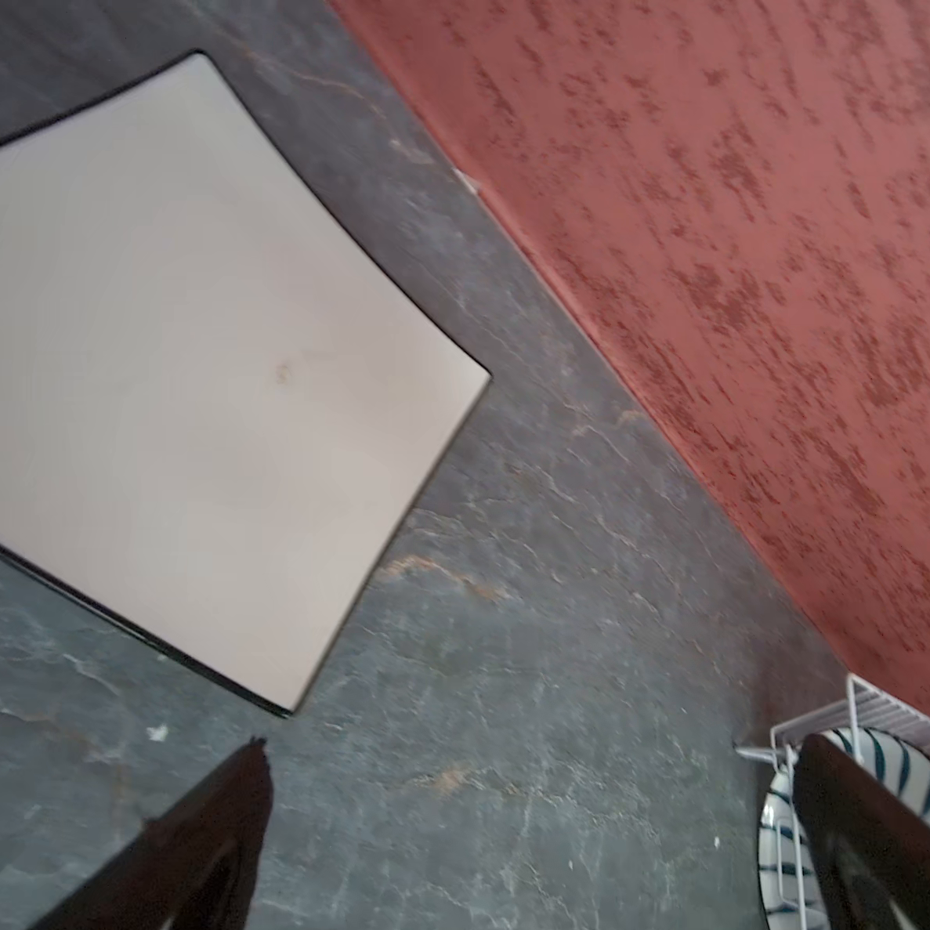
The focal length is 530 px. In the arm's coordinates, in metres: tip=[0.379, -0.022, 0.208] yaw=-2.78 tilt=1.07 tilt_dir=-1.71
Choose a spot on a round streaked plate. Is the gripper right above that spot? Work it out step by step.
Round streaked plate: pixel (895, 761)
Going straight down, the gripper lands at: (221, 739)
Error right in the picture ≈ 0.435 m
Error up in the picture ≈ -0.023 m
Picture right, in the arm's axes = (cos(yaw), sin(yaw)) = (cos(-2.78), sin(-2.78)) = (-0.935, -0.354)
Picture up, in the arm's axes = (-sin(yaw), cos(yaw)) = (0.354, -0.935)
Move = error right × picture right + error up × picture up = 0.435 × (-0.935, -0.354) + (-0.023) × (0.354, -0.935) = (-0.415, -0.132) m
New position = tip + move = (0.379, -0.022) + (-0.415, -0.132) = (-0.036, -0.154) m
Length of the move = √((-0.415)² + (-0.132)²) = 0.435 m
Lined up (within 0.02 m)? 0.435 ≥ 0.02, so no
